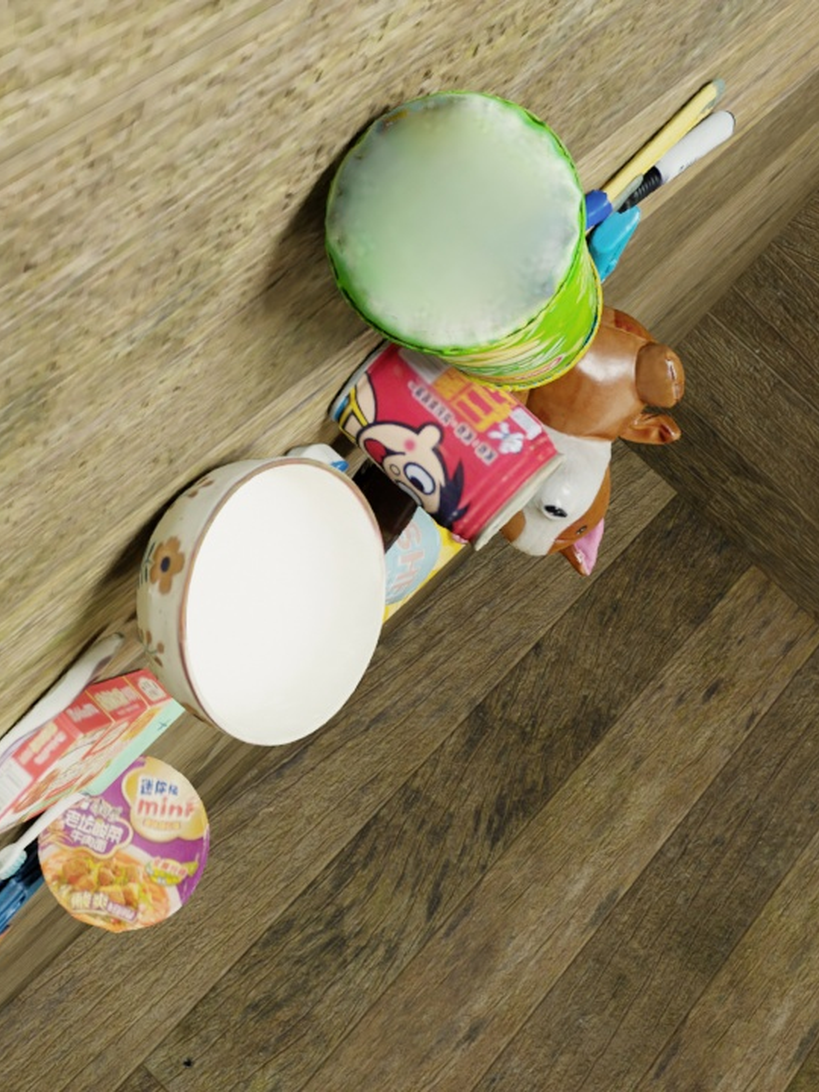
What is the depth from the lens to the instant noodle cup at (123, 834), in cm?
93.5
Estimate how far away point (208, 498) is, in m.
0.65
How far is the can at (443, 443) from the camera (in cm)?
64.1
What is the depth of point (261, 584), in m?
0.53
